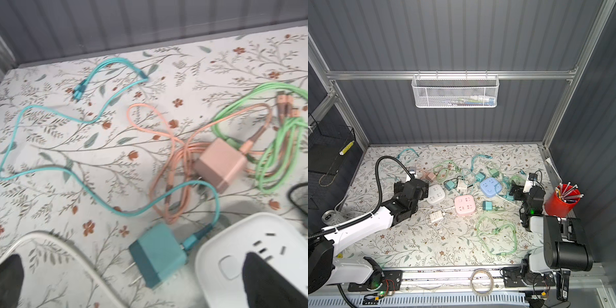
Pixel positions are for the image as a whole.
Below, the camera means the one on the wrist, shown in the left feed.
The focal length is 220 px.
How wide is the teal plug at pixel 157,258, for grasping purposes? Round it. 4 cm
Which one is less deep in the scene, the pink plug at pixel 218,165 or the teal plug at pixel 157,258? the teal plug
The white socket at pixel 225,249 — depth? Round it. 20 cm
